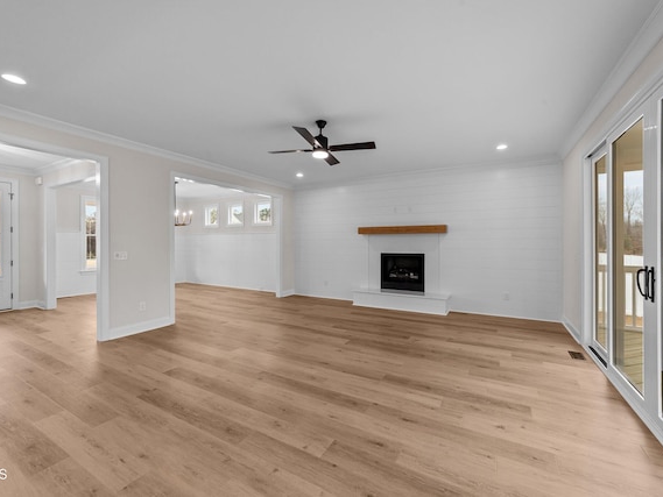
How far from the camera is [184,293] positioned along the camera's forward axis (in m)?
7.50

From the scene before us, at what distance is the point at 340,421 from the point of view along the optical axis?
2104mm

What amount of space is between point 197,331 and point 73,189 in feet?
17.4

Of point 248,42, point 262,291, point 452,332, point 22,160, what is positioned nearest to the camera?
point 248,42

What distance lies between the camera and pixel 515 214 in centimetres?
493

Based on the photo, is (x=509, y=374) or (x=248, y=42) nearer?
(x=248, y=42)

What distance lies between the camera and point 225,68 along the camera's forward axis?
7.99ft

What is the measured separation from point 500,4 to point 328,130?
2268 mm

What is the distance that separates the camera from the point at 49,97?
9.73 ft

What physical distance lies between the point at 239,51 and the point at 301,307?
14.8 ft

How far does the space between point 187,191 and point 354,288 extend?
531cm

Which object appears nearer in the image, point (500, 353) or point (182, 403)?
point (182, 403)

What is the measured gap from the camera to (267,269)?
25.9ft

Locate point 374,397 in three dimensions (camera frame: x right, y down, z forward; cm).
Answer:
(36, 122, 243)

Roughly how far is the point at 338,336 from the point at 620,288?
3045 millimetres

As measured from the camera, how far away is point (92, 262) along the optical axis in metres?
7.27

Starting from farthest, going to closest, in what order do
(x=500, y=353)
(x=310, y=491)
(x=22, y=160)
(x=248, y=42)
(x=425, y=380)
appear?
(x=22, y=160) > (x=500, y=353) > (x=425, y=380) > (x=248, y=42) > (x=310, y=491)

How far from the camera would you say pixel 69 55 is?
2.30 m

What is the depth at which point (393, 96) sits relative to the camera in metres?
2.83

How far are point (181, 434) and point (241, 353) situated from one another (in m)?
1.48

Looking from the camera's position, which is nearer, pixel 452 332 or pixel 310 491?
pixel 310 491

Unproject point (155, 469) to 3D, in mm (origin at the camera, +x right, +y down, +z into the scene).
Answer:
(-971, 1228, 1693)

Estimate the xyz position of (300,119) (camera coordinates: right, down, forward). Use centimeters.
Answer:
(-35, -146, 338)
